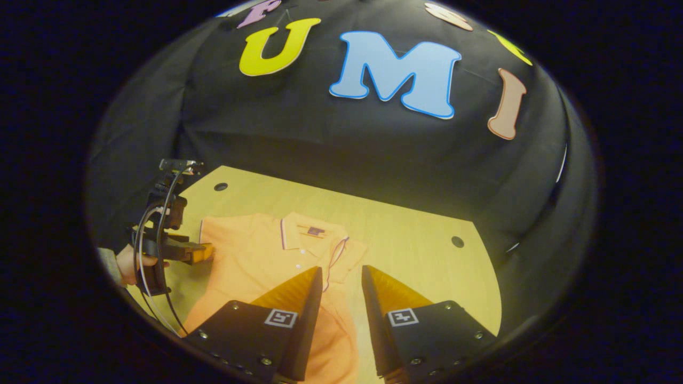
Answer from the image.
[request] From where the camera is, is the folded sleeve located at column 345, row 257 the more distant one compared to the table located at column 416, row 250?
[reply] nope
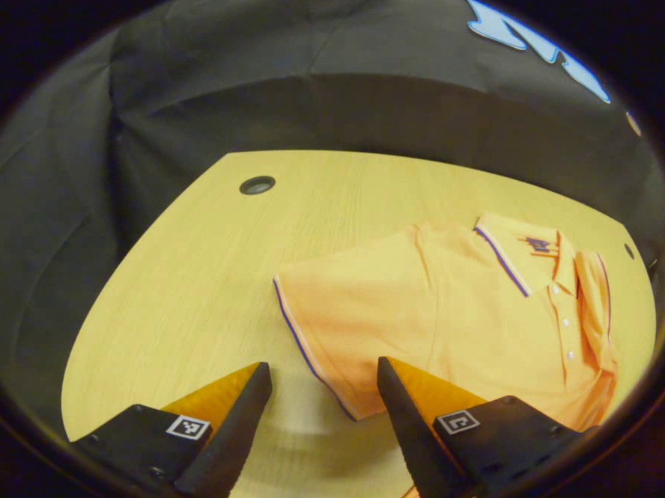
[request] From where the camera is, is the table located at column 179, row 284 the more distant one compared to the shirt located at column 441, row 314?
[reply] yep
